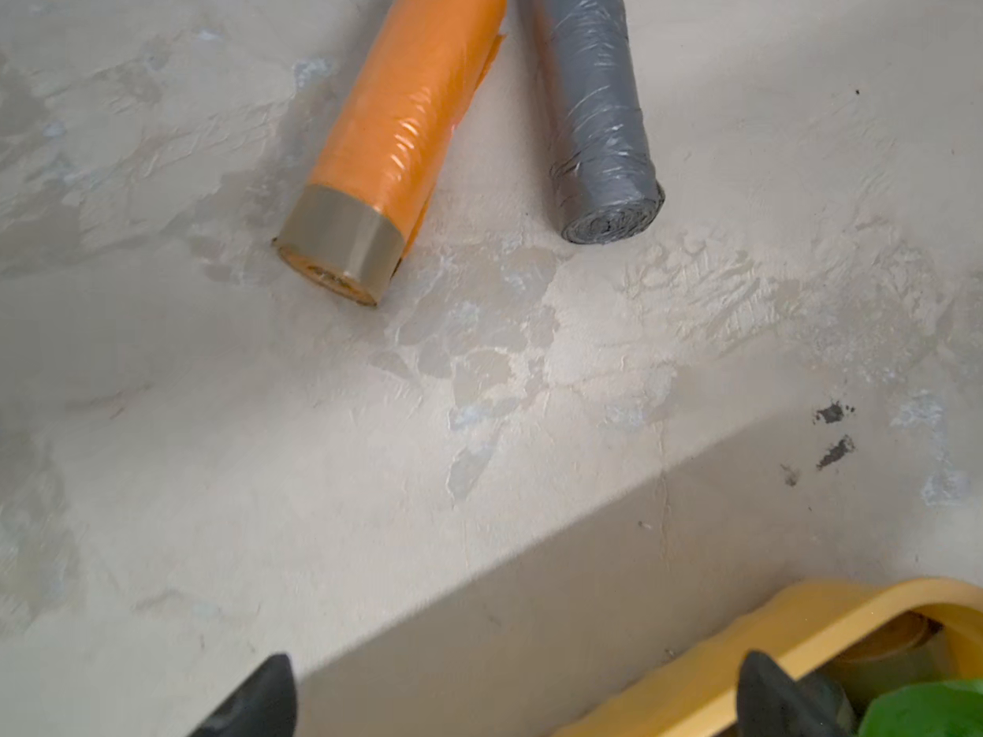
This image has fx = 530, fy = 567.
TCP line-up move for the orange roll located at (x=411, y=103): 4.2 cm left / 8.3 cm up
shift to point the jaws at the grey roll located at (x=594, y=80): 3.1 cm right / 9.1 cm up
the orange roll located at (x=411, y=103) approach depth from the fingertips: 16.5 cm
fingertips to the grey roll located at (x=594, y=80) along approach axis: 18.2 cm
